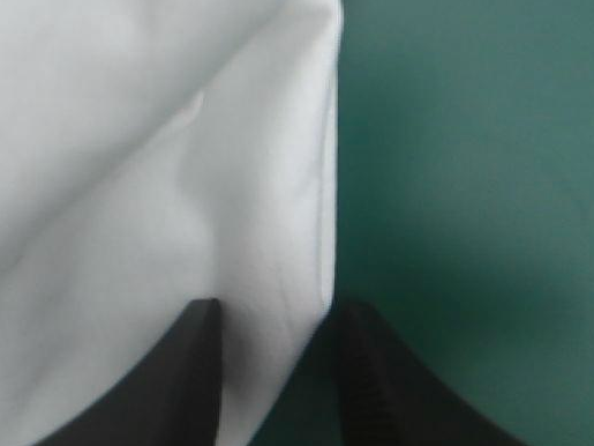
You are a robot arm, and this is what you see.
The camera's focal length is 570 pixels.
Lining up with the T-shirt at 80,148 — what's the left/right and up/down move for the gripper? In centimeters, please. Return JSON. Positive means right and up. Answer: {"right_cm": -3.9, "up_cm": 4.2}
